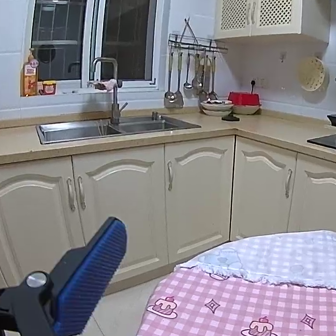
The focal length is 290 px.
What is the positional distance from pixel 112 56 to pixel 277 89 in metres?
1.154

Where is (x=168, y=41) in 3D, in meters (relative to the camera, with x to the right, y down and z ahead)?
(-0.028, -0.826, 1.783)

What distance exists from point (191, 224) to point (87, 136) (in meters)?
0.702

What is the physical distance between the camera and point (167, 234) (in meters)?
1.458

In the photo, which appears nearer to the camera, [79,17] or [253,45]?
[79,17]

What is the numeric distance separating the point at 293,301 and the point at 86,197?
0.939 metres

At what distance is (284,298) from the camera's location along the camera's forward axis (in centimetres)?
43.7

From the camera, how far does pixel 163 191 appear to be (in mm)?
1369

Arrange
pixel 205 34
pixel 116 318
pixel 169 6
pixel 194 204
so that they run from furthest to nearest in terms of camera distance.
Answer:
pixel 205 34 → pixel 169 6 → pixel 194 204 → pixel 116 318

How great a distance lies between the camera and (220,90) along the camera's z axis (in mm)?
2081

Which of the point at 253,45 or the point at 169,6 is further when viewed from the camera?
the point at 253,45

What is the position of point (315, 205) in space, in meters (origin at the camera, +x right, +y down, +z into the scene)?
(0.633, 0.175, 1.131)

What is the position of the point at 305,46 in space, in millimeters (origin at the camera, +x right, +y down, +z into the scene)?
(863, -787, 1577)

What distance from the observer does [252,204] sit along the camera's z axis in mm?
1483

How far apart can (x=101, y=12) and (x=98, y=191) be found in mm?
1109

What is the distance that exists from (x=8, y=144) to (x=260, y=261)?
107.6 centimetres

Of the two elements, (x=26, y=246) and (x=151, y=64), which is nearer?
(x=26, y=246)

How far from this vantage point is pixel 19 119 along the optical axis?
1464mm

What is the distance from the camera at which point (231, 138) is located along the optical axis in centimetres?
149.7

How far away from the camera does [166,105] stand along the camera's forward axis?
1892 mm

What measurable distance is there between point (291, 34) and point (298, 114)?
1.867 ft

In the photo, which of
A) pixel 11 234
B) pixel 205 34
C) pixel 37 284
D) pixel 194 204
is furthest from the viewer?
pixel 205 34

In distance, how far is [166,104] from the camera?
189.0cm
